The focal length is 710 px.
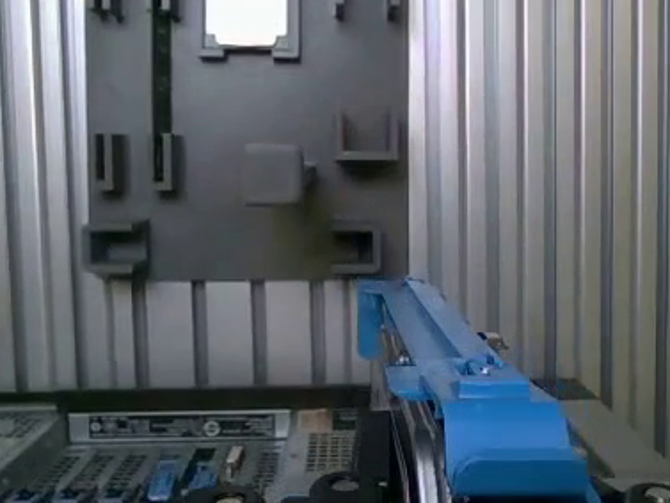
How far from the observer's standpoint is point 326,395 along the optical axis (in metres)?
0.462

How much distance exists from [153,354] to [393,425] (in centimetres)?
36.6

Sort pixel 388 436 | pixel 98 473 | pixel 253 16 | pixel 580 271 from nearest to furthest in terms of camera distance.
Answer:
pixel 388 436 → pixel 98 473 → pixel 253 16 → pixel 580 271

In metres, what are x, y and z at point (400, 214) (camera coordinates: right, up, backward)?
(0.044, 0.025, -0.466)

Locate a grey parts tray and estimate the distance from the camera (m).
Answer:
(247, 201), 0.326 m

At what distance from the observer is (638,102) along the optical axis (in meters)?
0.463

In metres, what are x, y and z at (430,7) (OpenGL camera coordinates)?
(0.064, 0.162, -0.459)

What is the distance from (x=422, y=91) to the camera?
1.518 ft

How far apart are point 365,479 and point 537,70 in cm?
40.5

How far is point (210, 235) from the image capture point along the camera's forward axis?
0.468 meters

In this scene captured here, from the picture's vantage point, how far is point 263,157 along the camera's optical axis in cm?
32.5

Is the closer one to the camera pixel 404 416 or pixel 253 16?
pixel 404 416

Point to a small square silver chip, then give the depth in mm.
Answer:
(247, 9), 440 mm

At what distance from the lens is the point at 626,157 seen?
1.527 feet

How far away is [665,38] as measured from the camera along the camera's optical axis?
0.460 meters

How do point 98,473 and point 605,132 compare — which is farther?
point 605,132

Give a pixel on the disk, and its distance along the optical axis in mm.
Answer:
(459, 381), 131 mm

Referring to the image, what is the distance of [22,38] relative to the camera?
467 mm

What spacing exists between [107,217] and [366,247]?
0.168 m

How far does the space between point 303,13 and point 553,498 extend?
15.51 inches
